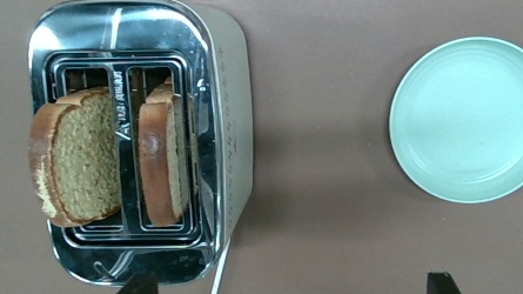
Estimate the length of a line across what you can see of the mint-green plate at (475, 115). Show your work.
Real size ≈ 19.9 cm
Edge pixels: (473, 38), (473, 202)
Size in pixels = 202 - 38 = 164 px
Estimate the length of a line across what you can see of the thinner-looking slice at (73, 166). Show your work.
Real size ≈ 10.2 cm
Edge pixels: (66, 96), (80, 224)
Size in pixels = √((80 - 66)² + (224 - 96)²) = 129 px
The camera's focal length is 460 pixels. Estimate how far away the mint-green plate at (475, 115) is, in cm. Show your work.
Depth = focal length · real size / size in pixels = 460 · 19.9 / 164 = 55.8 cm
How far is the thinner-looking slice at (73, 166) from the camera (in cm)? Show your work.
Depth = focal length · real size / size in pixels = 460 · 10.2 / 129 = 36.4 cm
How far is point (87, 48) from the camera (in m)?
0.358
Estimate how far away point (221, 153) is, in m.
0.386
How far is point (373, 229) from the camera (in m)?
0.579
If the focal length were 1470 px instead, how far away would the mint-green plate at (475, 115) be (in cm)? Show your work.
Depth = focal length · real size / size in pixels = 1470 · 19.9 / 164 = 178.4 cm
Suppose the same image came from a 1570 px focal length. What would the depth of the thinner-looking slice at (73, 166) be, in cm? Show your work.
Depth = focal length · real size / size in pixels = 1570 · 10.2 / 129 = 124.1 cm
